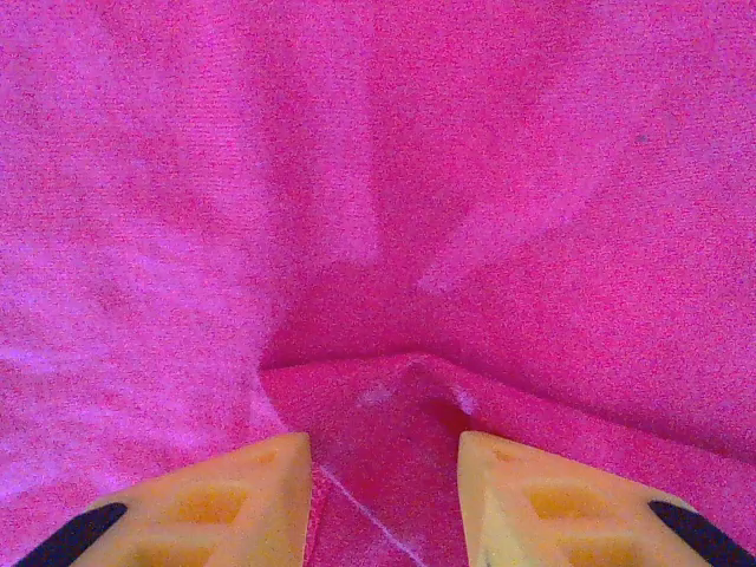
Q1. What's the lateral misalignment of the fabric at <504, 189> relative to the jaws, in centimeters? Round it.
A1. Probably 2 cm right.

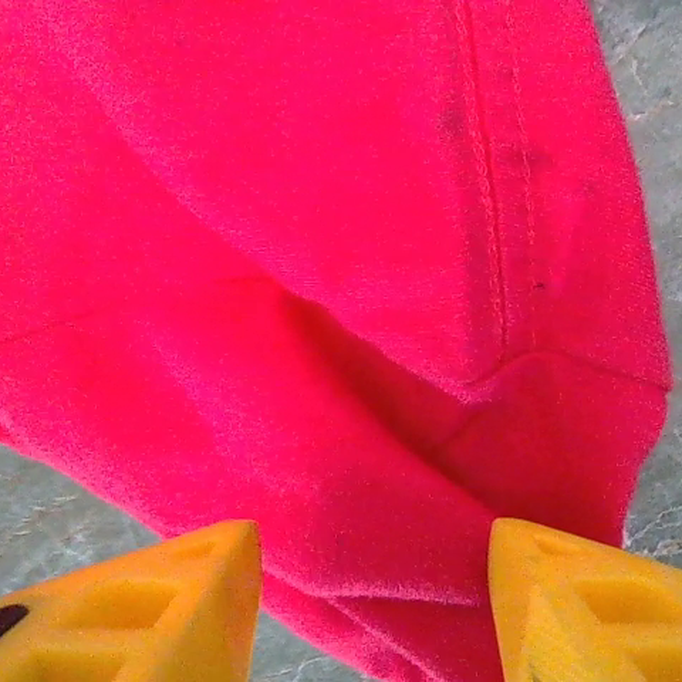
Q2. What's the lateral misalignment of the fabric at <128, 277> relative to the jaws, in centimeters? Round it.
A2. Probably 6 cm left.

